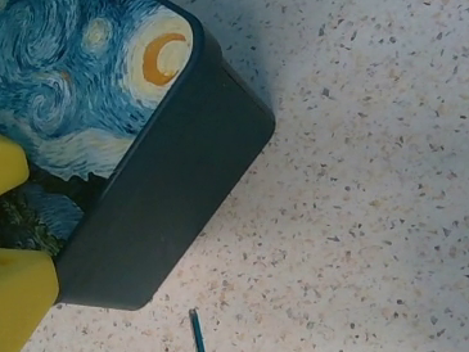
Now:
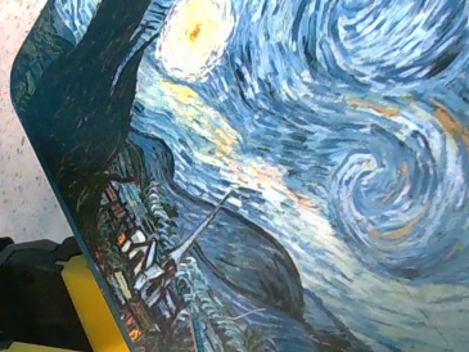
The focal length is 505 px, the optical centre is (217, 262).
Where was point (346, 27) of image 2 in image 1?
[30, 47]
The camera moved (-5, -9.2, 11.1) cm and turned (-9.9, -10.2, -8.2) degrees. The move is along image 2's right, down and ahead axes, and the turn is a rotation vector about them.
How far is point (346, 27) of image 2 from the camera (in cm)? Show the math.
In image 1: (30, 47)
Lens distortion: small
Without the rotation = (30, 47) rotated by (9.9, 10.2, 8.2) degrees = (154, -73)
Shift in x = 154 - 346 = -192 px
Pixels from centre = 154 - 217 = -63 px
Depth = (focal length * move right - pixels from centre * move ahead) / shift = (505 * (-5) - (-63) * 11.1) / (-192) = (-2525 - (-699.3)) / (-192) = -1825.7 / (-192) = 9.5 cm
